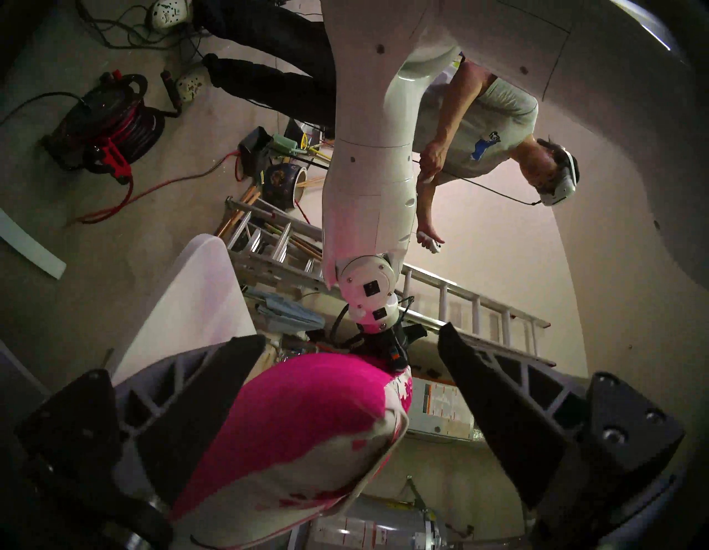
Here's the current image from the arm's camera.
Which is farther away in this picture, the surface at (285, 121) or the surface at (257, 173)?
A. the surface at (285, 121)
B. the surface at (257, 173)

A

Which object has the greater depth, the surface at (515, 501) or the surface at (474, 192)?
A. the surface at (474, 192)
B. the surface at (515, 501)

A

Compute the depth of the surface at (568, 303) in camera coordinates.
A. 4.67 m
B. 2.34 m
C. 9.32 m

B

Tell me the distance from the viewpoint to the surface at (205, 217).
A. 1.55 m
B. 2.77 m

A

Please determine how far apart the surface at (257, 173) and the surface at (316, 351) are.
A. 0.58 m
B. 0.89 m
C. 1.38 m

C

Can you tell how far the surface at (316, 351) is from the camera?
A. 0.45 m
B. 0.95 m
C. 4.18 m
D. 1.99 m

D

